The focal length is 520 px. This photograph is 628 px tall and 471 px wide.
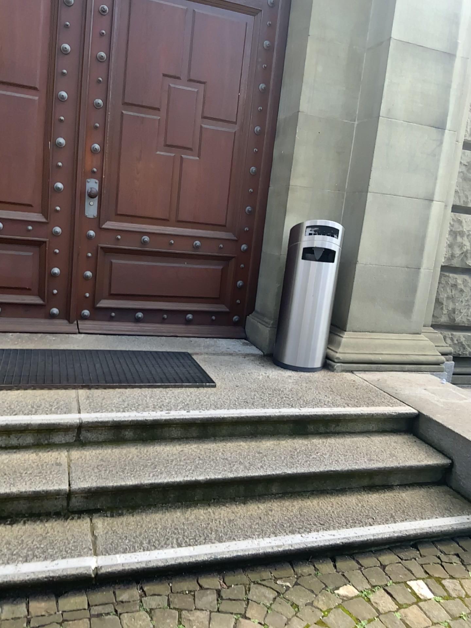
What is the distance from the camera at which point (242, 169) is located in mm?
4156

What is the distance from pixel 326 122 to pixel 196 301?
1696mm

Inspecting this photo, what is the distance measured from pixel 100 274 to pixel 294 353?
1573 mm

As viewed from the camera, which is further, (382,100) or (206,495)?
(382,100)

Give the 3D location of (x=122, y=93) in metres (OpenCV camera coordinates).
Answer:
(-0.81, -1.54, 3.77)

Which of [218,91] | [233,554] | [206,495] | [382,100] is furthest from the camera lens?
[218,91]

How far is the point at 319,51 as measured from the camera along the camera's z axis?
3764mm

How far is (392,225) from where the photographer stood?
3873 millimetres

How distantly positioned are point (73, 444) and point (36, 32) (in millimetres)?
2757

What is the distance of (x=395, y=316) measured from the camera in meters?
4.05

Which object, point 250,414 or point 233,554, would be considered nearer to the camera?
point 233,554

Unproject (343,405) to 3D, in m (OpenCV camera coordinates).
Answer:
(0.65, 0.58, 3.13)

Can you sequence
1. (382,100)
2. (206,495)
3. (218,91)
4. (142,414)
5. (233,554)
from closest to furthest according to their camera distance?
(233,554) < (206,495) < (142,414) < (382,100) < (218,91)

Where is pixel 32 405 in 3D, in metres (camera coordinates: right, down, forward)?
(-1.00, 0.48, 2.57)

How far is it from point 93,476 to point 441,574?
1554 millimetres

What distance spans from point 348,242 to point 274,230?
22.3 inches

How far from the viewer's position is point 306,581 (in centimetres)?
212

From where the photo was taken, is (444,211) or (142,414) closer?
(142,414)

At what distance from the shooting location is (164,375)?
315cm

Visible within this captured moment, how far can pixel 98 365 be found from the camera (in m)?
3.16

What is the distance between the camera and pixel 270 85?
4.07 meters

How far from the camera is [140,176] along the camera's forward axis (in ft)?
12.9

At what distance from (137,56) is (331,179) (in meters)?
1.66
